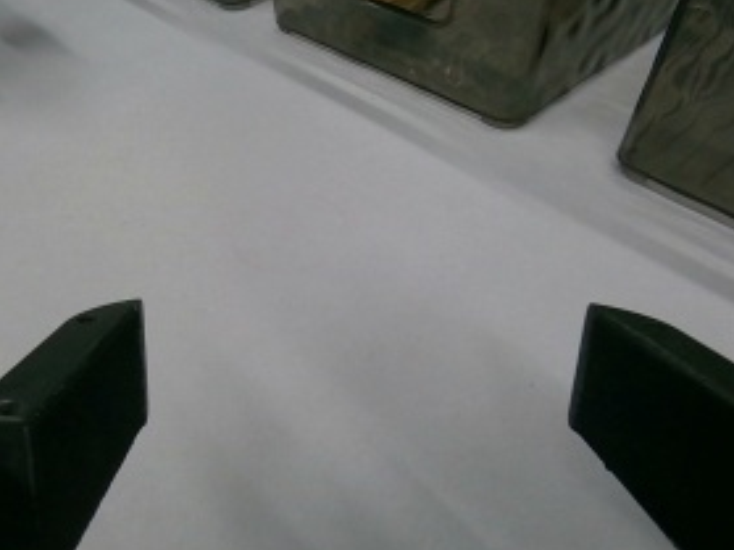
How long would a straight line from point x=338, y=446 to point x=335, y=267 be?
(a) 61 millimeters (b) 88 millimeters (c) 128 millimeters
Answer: (a)
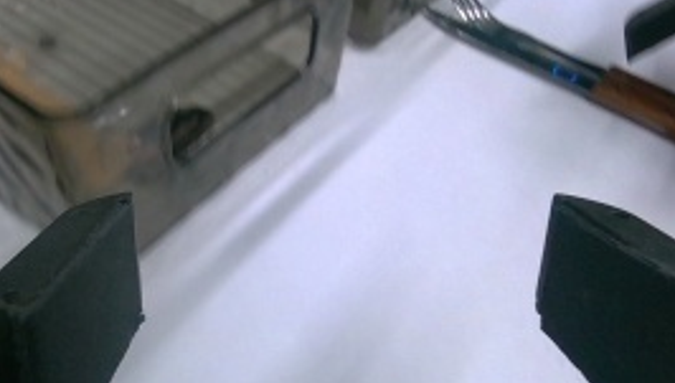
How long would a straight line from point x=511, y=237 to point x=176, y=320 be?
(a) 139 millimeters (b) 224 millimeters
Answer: (a)
